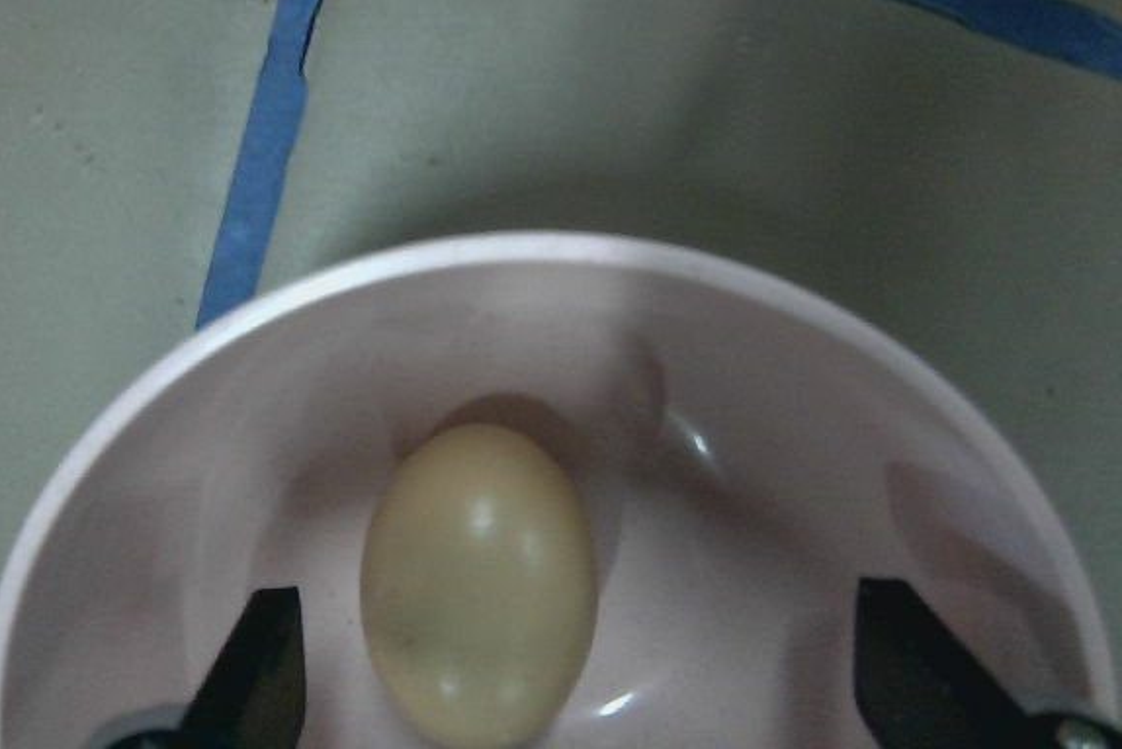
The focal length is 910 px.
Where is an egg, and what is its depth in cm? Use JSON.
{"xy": [477, 558], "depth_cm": 15.1}
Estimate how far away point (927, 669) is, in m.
0.121
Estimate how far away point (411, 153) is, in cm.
17.3
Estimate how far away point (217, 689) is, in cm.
11.6
